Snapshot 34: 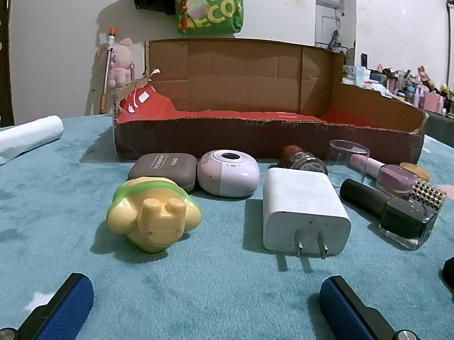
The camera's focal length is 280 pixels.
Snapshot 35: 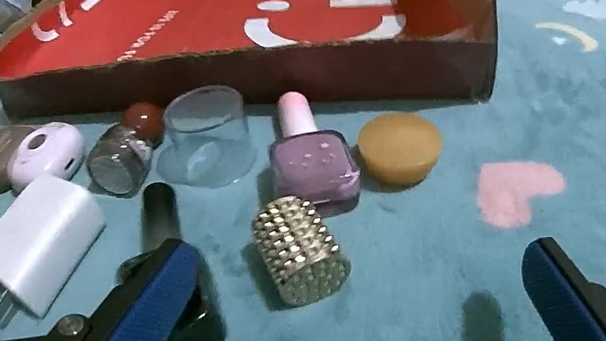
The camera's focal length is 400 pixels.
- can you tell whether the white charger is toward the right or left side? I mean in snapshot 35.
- left
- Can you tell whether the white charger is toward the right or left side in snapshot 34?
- right
